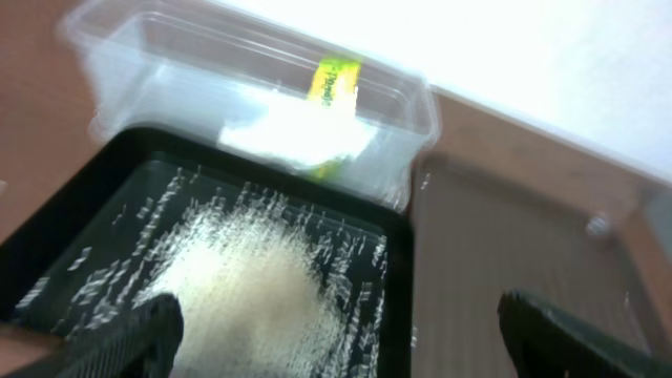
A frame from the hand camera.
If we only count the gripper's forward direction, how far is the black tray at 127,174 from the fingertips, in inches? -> 8.0 in
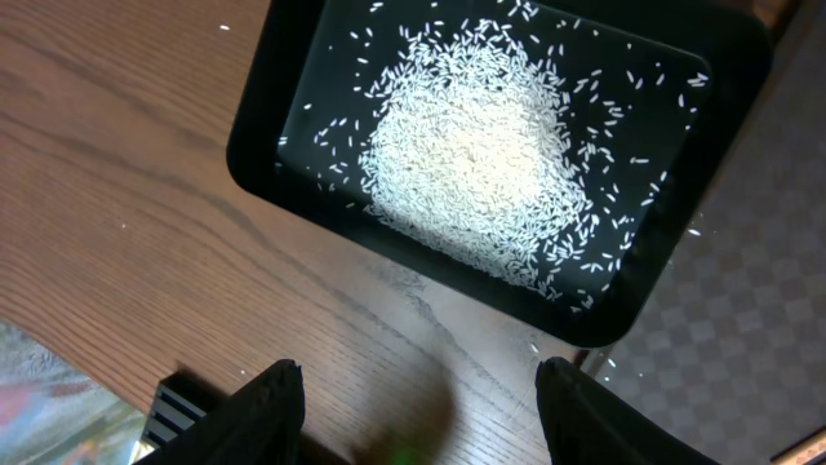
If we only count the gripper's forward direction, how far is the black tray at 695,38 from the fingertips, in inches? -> 7.1 in
